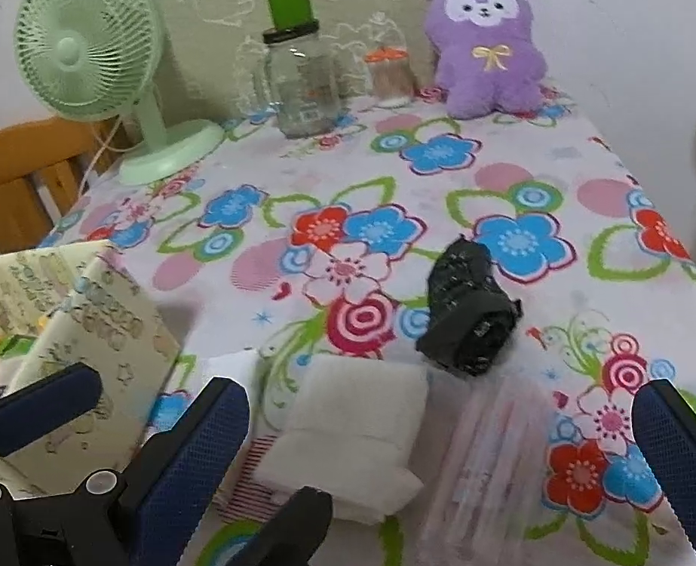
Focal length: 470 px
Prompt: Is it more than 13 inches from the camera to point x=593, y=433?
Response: no

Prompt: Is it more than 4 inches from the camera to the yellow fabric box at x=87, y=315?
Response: yes

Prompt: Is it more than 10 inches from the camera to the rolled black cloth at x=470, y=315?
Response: no

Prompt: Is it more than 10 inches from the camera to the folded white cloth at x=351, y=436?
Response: no

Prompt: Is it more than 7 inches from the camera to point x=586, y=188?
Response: yes

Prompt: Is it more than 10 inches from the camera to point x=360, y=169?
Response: yes

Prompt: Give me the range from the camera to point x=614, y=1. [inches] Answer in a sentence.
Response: The estimated depth of point x=614, y=1 from the camera is 19.4 inches.

